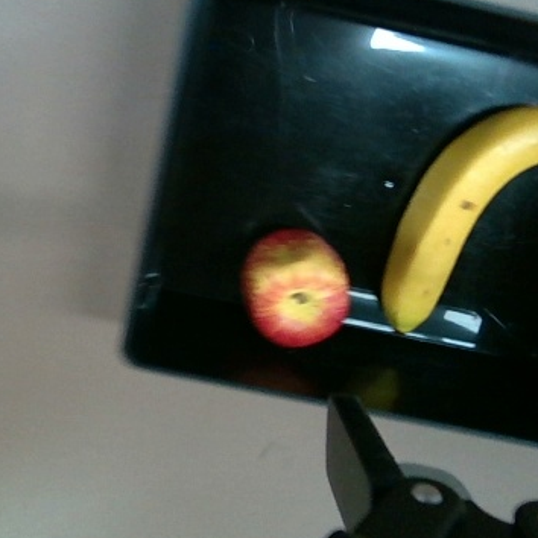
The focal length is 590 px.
Look at the banana: is the tray located at <329, 81> to its left or its right in the photo?
left
Is the apple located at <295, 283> more than 1.4 inches off-axis relative to the gripper?
yes
Which direction on screen, down or up, brings the tray located at <329, 81> to the apple?
down
